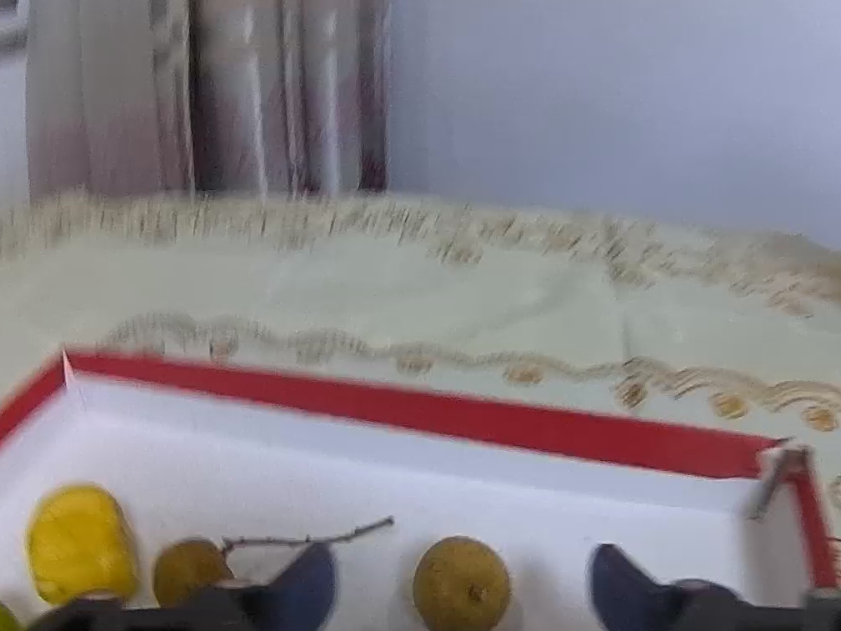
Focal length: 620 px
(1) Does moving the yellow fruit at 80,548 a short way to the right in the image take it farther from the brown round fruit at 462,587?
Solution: no
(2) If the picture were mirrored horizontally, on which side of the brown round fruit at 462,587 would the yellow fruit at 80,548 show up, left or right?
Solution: right
